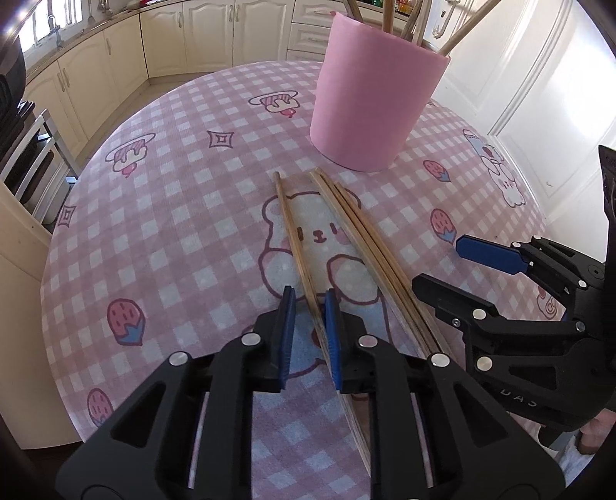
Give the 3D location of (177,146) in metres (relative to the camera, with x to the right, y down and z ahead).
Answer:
(-0.110, -0.075, 0.165)

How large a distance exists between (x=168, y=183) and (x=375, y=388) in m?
0.172

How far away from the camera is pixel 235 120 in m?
0.189

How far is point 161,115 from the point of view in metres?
0.184

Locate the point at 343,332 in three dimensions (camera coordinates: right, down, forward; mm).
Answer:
(13, 37, 86)

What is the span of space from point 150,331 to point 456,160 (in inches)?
12.25

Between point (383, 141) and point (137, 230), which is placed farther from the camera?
point (383, 141)

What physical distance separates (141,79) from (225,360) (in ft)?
7.324

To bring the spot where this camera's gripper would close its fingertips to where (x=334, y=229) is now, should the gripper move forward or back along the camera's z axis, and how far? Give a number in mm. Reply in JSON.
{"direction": "forward", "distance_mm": 20}

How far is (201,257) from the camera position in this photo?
12.7 centimetres

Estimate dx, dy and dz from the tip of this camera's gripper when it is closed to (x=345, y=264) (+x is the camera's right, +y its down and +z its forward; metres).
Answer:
(0.022, -0.019, 0.010)

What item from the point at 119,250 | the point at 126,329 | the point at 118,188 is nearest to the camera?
the point at 126,329

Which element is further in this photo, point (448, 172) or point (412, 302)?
point (448, 172)

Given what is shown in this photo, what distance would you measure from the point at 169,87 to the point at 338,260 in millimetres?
2073

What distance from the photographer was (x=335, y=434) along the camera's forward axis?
3.61 inches

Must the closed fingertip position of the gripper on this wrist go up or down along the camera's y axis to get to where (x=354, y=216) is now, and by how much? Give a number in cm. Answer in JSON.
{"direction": "up", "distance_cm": 4.8}

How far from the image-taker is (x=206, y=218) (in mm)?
139

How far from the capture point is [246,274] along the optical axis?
127mm

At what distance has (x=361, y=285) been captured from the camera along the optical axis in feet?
0.444

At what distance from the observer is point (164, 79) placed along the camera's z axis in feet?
4.545

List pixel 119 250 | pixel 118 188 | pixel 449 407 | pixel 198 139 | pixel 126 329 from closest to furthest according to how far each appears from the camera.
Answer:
pixel 449 407, pixel 126 329, pixel 119 250, pixel 118 188, pixel 198 139

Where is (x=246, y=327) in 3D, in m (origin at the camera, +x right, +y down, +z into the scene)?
(-0.033, 0.047, 0.114)

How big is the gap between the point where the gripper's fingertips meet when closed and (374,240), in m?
0.055

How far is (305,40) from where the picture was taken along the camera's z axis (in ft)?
4.026

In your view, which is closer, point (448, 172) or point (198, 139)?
point (198, 139)

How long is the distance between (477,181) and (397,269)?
170 millimetres

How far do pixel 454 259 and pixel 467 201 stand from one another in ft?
0.243
